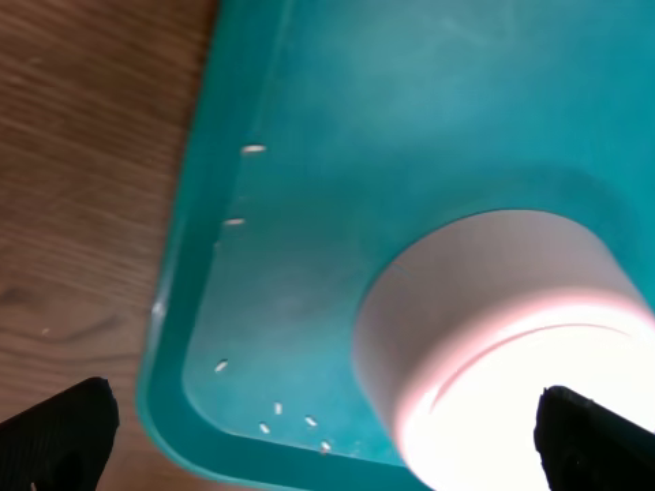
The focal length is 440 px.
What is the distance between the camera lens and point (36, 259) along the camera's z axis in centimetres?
16.6

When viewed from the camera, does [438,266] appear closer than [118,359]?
Yes

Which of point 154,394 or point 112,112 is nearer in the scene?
point 112,112

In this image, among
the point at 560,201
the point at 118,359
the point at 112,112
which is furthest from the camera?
the point at 118,359

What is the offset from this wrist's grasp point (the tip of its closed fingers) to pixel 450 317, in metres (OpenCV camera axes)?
(0.040, -0.011, 0.046)

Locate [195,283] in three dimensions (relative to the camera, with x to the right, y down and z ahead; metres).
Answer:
(-0.049, 0.014, 0.167)

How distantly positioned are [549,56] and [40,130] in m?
0.170

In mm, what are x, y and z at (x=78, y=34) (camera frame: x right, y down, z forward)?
(-77, -65, 136)

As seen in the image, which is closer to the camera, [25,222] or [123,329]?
[25,222]

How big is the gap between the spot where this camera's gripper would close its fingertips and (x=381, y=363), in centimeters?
7.1

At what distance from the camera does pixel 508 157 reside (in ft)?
0.520

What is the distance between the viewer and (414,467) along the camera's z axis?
0.154 m

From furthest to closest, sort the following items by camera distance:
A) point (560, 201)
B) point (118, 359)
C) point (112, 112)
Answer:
point (118, 359) > point (560, 201) > point (112, 112)

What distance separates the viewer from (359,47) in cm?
14.0

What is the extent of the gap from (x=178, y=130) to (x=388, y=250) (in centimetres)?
8.7

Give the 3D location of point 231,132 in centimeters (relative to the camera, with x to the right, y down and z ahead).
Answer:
(-3.1, -3.6, 14.3)

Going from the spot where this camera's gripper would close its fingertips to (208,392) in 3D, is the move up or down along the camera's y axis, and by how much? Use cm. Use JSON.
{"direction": "down", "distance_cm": 3.0}

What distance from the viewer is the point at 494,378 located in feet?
0.447

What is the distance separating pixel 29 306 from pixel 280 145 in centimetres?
12.0

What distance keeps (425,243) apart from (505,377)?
5.5 cm

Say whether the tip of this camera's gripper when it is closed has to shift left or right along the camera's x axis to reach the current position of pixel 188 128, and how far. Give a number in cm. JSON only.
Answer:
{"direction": "left", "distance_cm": 4.6}

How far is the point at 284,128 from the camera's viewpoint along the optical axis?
0.489 ft

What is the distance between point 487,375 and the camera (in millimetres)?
136

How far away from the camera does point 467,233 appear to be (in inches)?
6.39

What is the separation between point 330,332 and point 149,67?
0.118m

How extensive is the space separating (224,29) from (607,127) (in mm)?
135

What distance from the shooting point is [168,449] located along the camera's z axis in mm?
186
